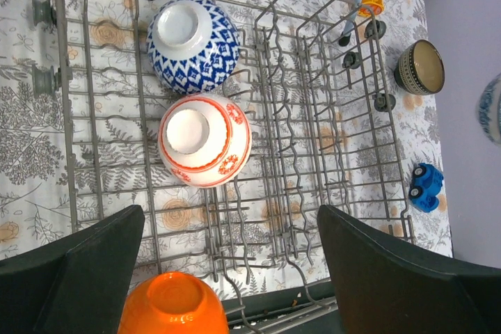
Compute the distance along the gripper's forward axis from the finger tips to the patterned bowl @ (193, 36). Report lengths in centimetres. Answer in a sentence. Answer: Along the gripper's pointing direction, the patterned bowl @ (193, 36) lies ahead of the fingertips by 22.7 centimetres.
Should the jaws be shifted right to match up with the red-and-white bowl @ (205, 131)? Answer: no
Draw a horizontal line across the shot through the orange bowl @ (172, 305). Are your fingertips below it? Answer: No.
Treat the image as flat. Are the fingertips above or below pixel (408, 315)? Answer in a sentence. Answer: In the image, the fingertips are above pixel (408, 315).
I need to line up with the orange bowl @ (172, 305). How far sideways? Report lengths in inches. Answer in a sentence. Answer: Taken left-right from the claw, the orange bowl @ (172, 305) is located 2.1 inches left.
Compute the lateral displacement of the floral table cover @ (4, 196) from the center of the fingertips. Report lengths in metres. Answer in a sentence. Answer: To be in line with the floral table cover @ (4, 196), the fingertips should slide 0.230 metres left.
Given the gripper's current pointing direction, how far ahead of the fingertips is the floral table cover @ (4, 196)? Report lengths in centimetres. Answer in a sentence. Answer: Moving straight along its axis, the tool tip reaches the level of the floral table cover @ (4, 196) after 8.8 centimetres.
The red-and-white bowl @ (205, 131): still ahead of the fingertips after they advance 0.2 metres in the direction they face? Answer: no
